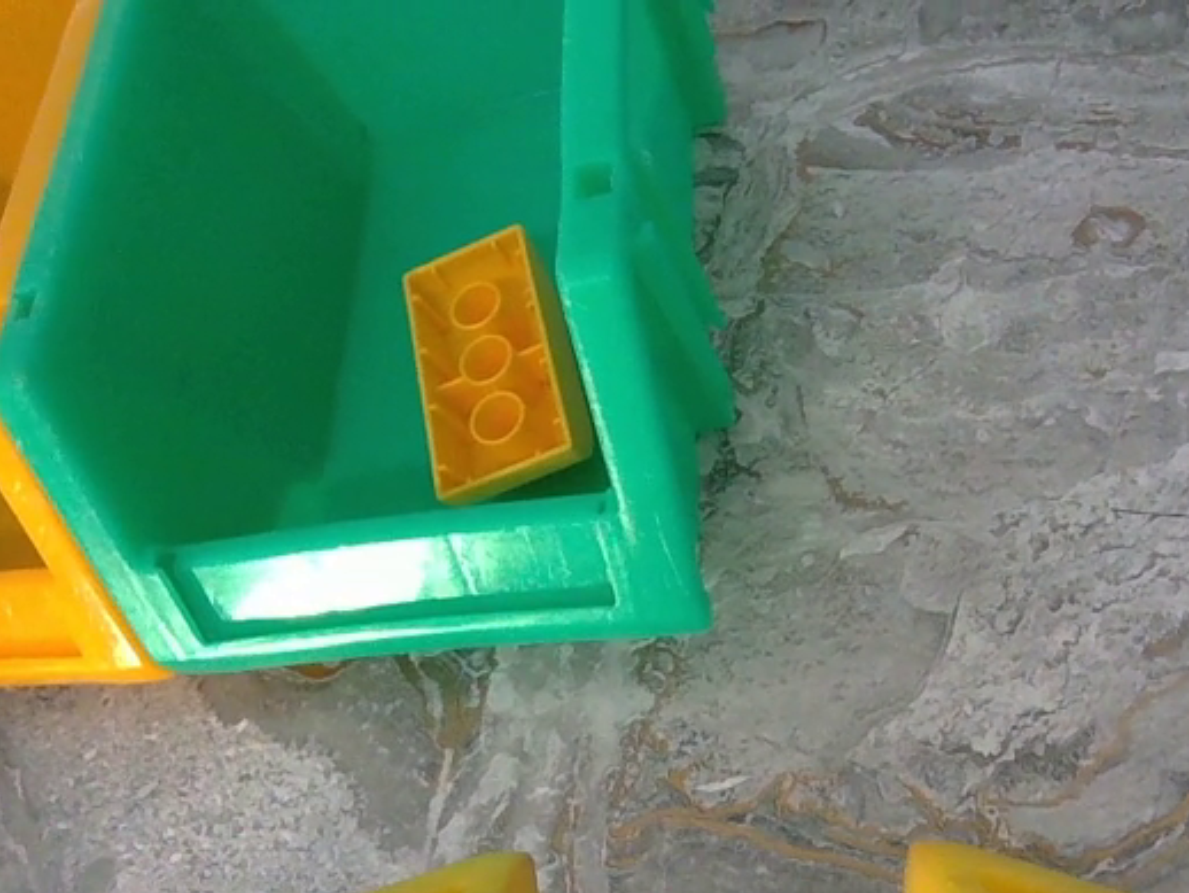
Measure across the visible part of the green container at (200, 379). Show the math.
Real span ≈ 13.0 cm
Opposite edges: (1, 335), (708, 335)
Span in pixels = 708 - 1 = 707 px
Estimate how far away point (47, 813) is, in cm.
22.5
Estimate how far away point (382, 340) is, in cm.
24.2
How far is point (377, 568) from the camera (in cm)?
16.9
